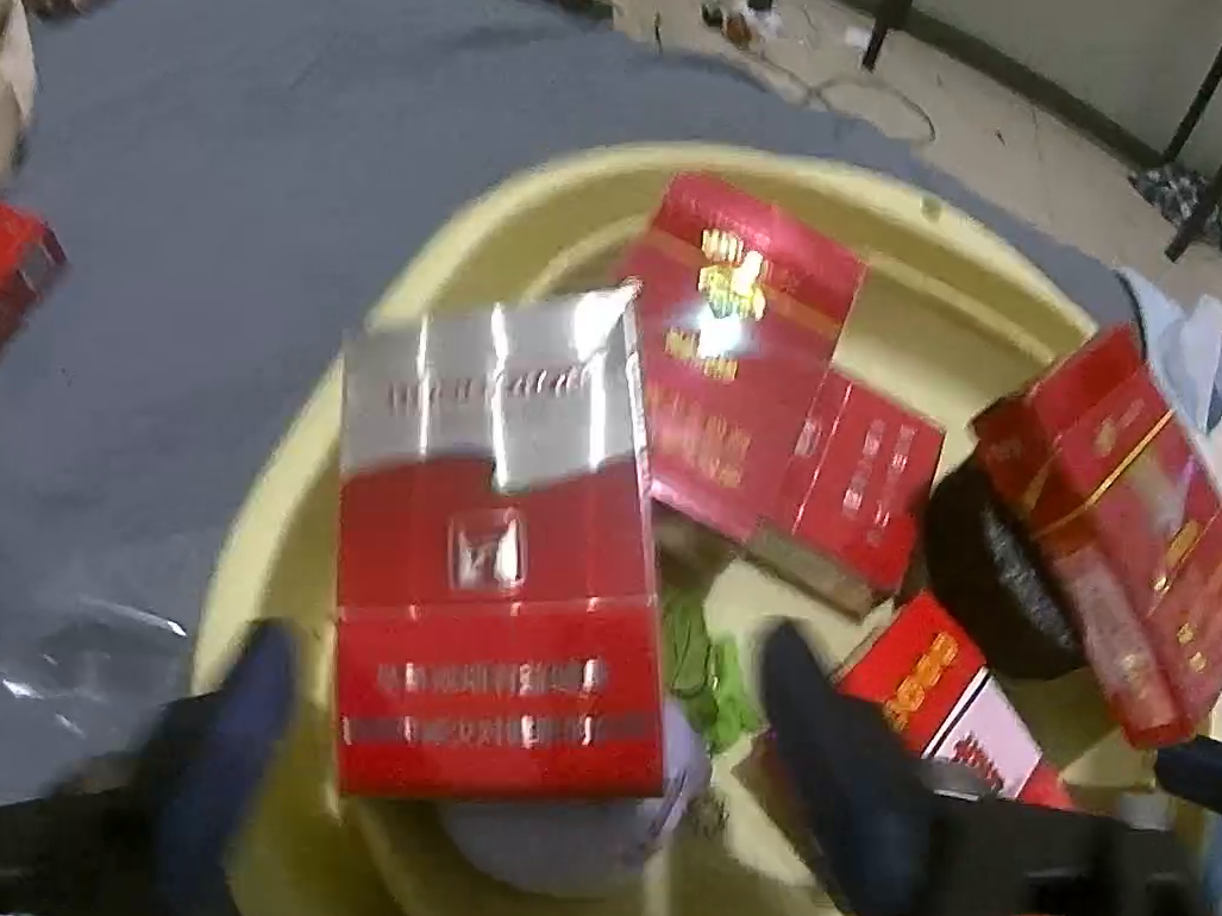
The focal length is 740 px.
Depth-wise, the red cigarette pack seen at (500, 651) or the grey bed sheet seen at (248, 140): which comes first?
Options: the red cigarette pack | the grey bed sheet
Answer: the red cigarette pack
I need the width of the red cigarette pack seen at (500, 651). Answer in inches.
Answer: 2 in.
